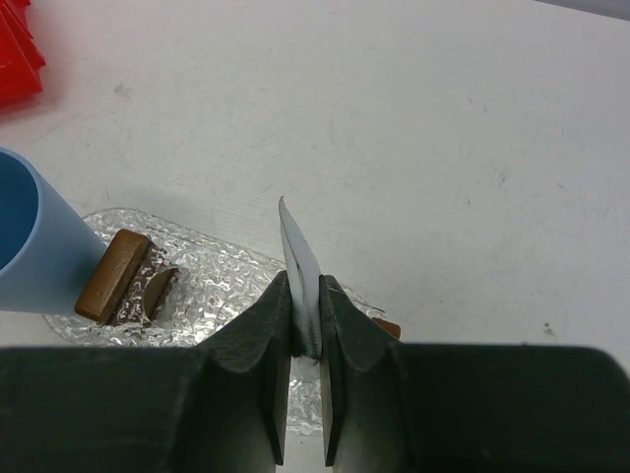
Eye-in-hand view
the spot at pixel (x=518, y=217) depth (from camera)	34.9 cm
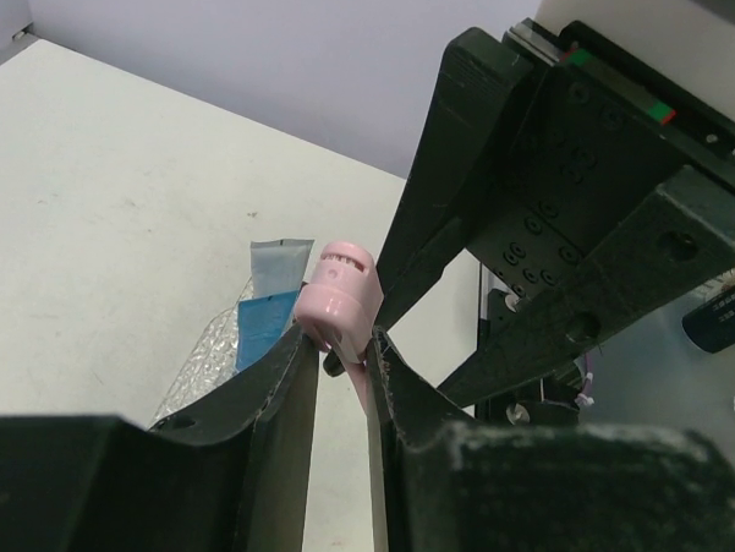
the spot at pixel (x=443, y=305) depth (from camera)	62.3 cm
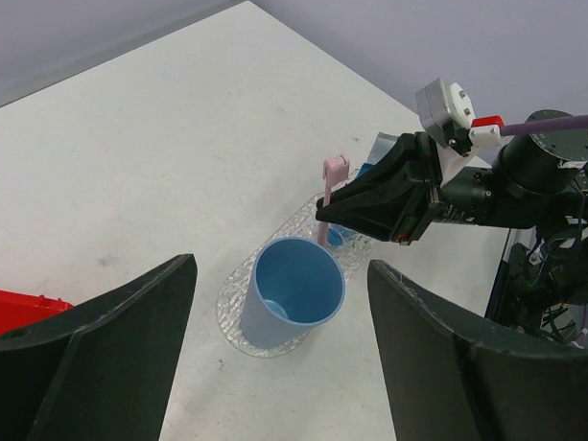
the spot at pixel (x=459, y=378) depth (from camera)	6.6 cm
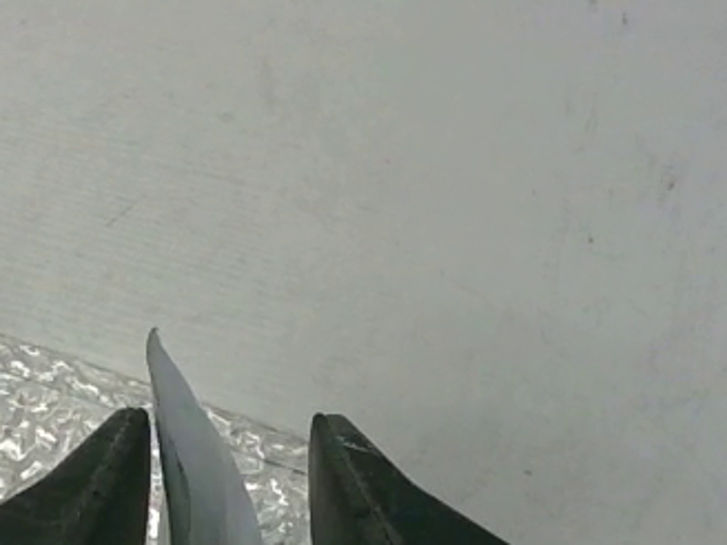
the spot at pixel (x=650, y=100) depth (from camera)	38.7 cm
